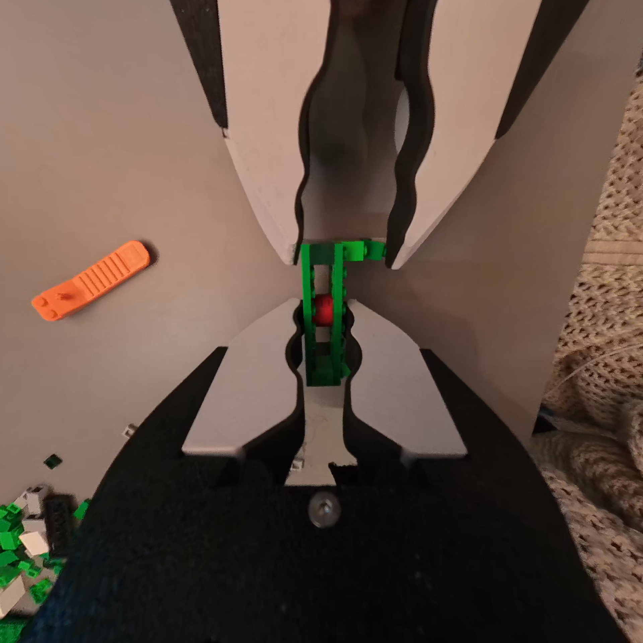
Pixel (63, 367) is less than 0.29 metres from camera, true?
A. No
B. Yes
Answer: B
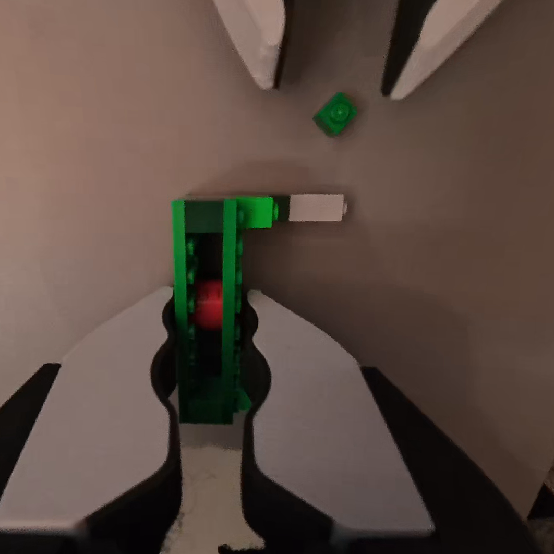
Pixel (454, 280) is less than 0.08 metres from camera, true?
A. No
B. Yes
Answer: A
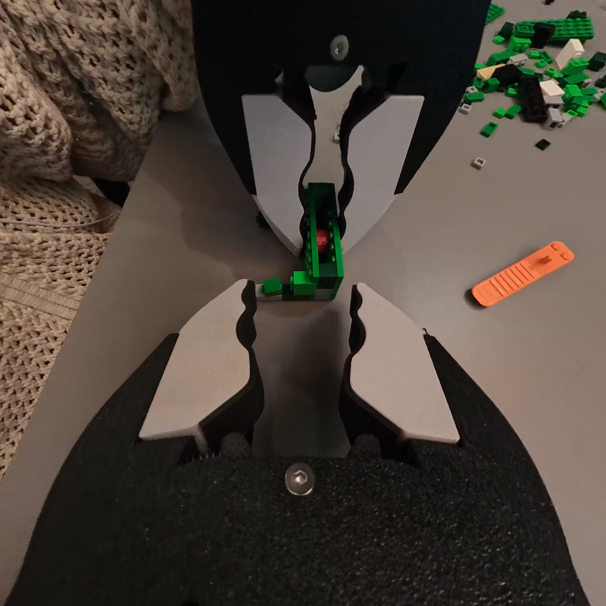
Pixel (188, 308) is less than 0.083 metres from camera, true?
A. Yes
B. No
Answer: B
